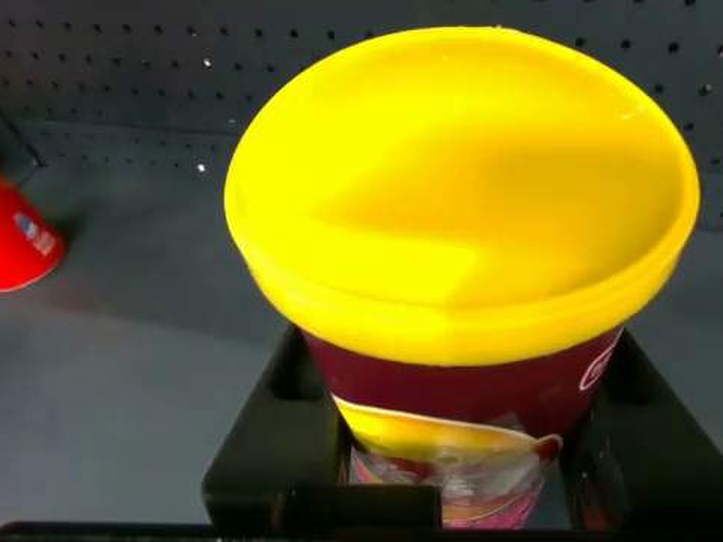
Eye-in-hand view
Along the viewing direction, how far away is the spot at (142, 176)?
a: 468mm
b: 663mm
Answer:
a: 468mm
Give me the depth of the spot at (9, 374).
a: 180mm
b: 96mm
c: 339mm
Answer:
c: 339mm
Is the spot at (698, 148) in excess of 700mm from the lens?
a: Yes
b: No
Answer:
b: No
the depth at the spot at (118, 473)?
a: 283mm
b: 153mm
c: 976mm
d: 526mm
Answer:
a: 283mm
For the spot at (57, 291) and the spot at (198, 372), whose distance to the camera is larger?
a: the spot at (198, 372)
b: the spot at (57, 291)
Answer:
b: the spot at (57, 291)
